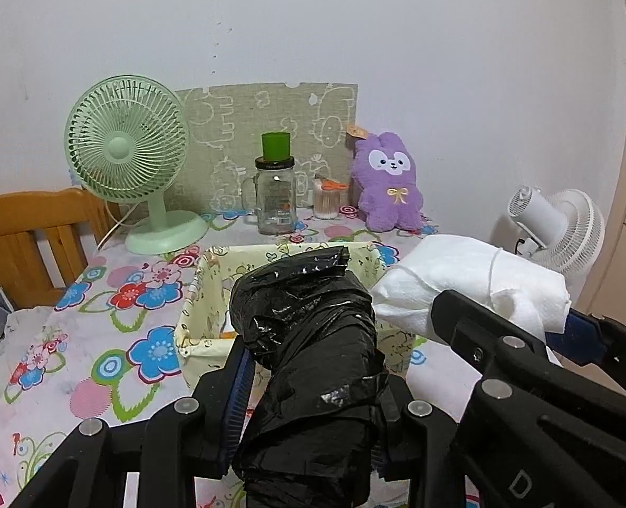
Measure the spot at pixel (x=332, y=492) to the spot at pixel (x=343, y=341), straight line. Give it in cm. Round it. 4
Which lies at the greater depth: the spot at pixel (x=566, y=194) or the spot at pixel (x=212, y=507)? spot at pixel (x=566, y=194)
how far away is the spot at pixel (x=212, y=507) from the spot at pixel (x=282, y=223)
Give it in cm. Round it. 49
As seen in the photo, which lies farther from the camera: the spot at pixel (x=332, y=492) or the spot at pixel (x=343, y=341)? spot at pixel (x=343, y=341)
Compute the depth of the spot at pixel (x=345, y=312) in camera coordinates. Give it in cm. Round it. 10
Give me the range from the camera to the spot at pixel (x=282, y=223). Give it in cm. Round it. 61
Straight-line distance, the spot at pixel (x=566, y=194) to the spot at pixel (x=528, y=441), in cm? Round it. 94
